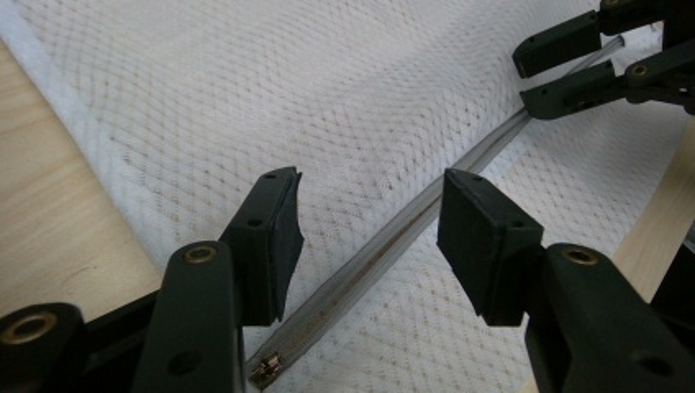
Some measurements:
Along the viewing direction, how far away is the spot at pixel (402,141)? Measure in centimetres. Tell me briefly. Answer: 18.5 cm or so.
Let me check the distance from the spot at pixel (402,141) to the zipper at (386,246). Measure in centimetres. Tell me briefly. Answer: It comes to 5.8 cm.
Is the zipper at (386,246) in front of the spot at pixel (548,223), as seen from the camera? Answer: yes
Find the distance between the spot at pixel (364,103) and the camera. Measure in centimetres. Tell me briefly. Answer: Estimated at 19.2 cm.
How far off is the spot at pixel (374,256) from whoever took this picture? Measure in centimetres. Tell me briefly. Answer: I'd estimate 15.6 cm.
